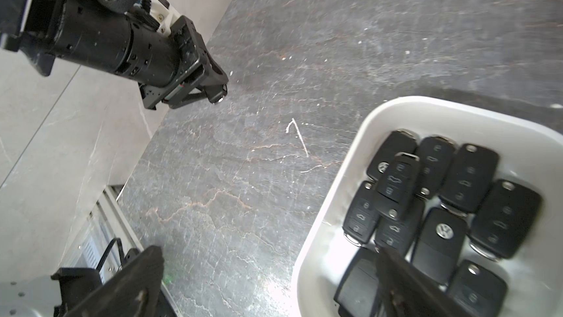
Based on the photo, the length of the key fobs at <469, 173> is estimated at 64 mm.
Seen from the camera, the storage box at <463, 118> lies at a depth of 210 mm.
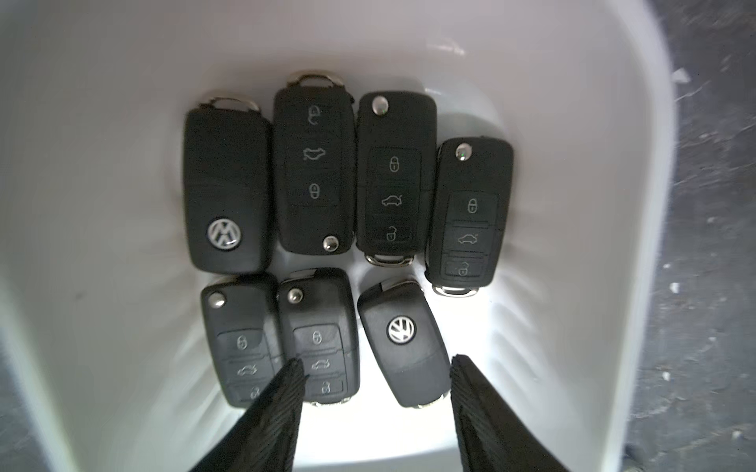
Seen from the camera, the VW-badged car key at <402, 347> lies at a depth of 122 mm.
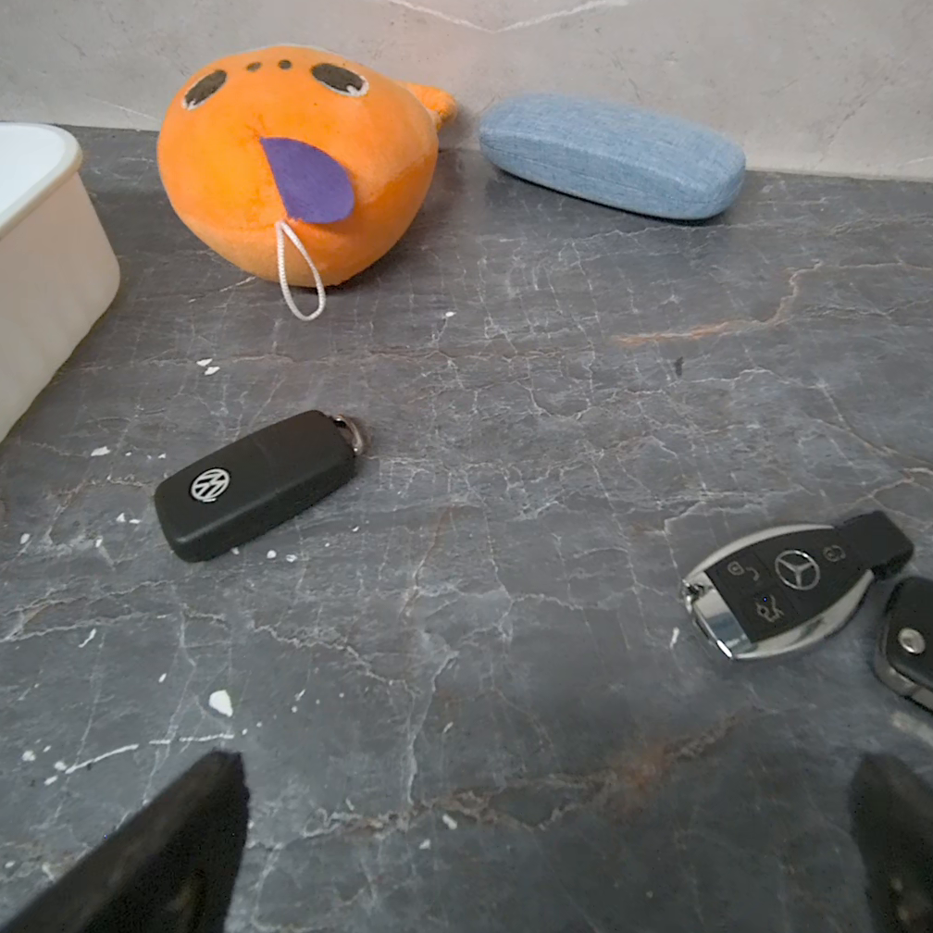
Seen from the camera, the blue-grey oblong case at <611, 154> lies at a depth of 324 mm.
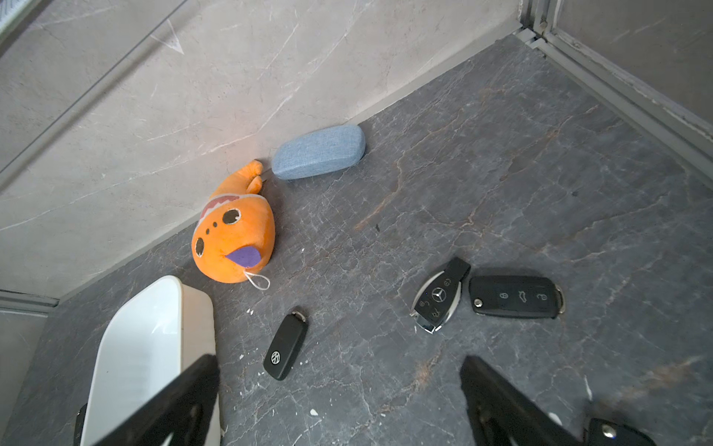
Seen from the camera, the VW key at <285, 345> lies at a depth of 285 mm.
